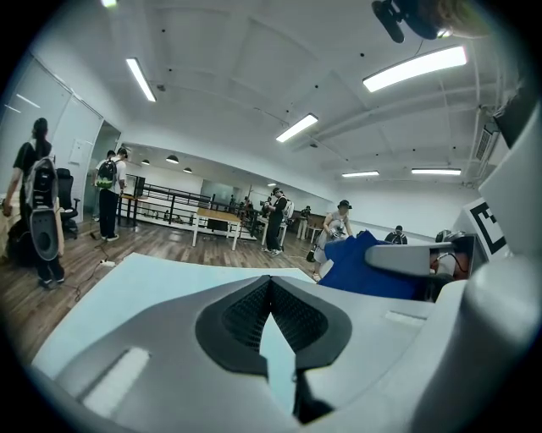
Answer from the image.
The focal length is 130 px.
How far back is pixel (350, 174) relative to pixel (263, 95), as seen by the camera?
A. 4.5 ft
B. 8.3 ft
C. 1.3 ft
D. 2.4 ft
A. 4.5 ft
Taking depth into account, what's the distance between pixel (371, 154) and pixel (263, 95)?
A. 17.3 ft
B. 10.8 ft
B. 10.8 ft
State how much farther from the camera pixel (254, 170) is than pixel (182, 238).
A. 1.2 ft
B. 2.7 ft
C. 4.0 ft
D. 1.8 ft
C. 4.0 ft
Estimate depth: pixel (311, 153).
A. 38.9 ft
B. 8.1 ft
C. 13.6 ft
D. 23.0 ft
C. 13.6 ft
Estimate the distance between the camera and pixel (371, 154).
A. 4.4 ft
B. 6.5 ft
C. 9.6 ft
C. 9.6 ft
Say whether pixel (206, 143) is located less than 8 ft from the camera that shot this.
A. No
B. Yes
A. No
Calculate the distance from pixel (254, 170) to pixel (206, 143).
A. 5.4 ft
B. 1.8 ft
C. 2.6 ft
D. 3.8 ft
A. 5.4 ft
